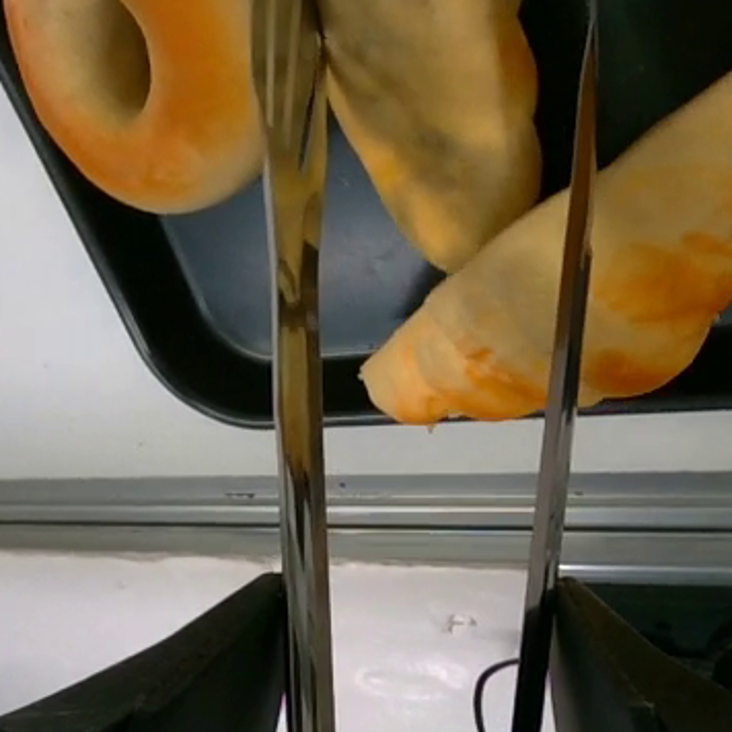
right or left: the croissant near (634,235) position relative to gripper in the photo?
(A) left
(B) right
(B) right
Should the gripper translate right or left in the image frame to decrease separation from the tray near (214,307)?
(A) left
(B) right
(A) left
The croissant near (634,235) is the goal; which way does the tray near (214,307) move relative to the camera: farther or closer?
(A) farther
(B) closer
(B) closer
